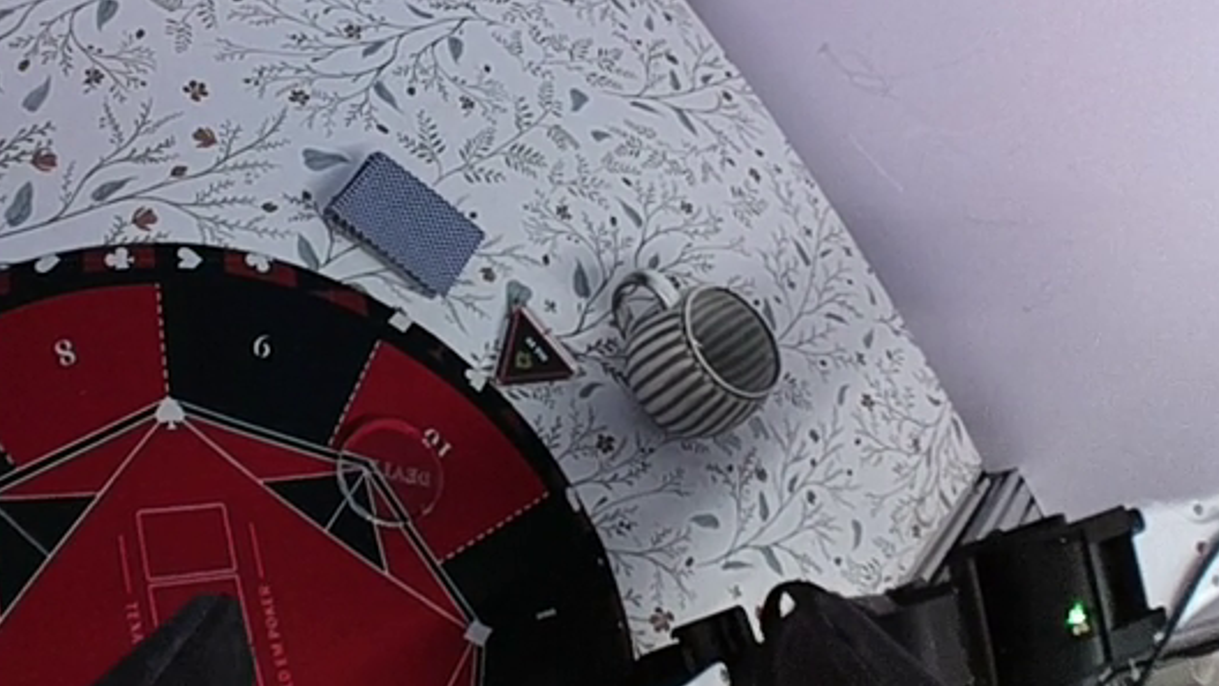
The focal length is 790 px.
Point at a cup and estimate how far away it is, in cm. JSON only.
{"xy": [700, 366], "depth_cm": 47.5}
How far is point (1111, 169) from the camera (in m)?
0.62
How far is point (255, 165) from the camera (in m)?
0.48
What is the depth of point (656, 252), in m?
0.63
